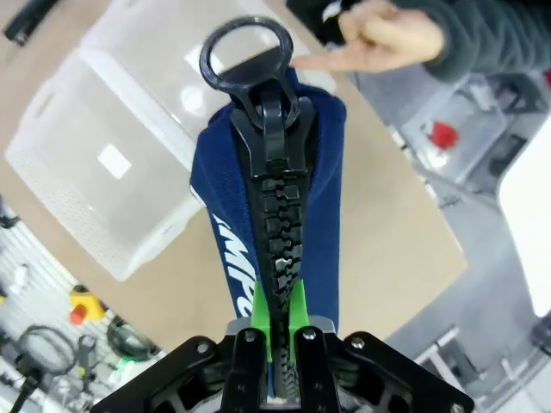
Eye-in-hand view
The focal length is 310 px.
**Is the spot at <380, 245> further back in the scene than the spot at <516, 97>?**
nope

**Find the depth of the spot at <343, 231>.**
approx. 52.6 cm

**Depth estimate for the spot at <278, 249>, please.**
approx. 11.5 cm

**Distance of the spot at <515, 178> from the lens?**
approx. 41.5 cm

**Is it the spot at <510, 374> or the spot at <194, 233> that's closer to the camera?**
the spot at <194, 233>

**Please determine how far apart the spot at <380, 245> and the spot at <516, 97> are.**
approx. 155.9 cm

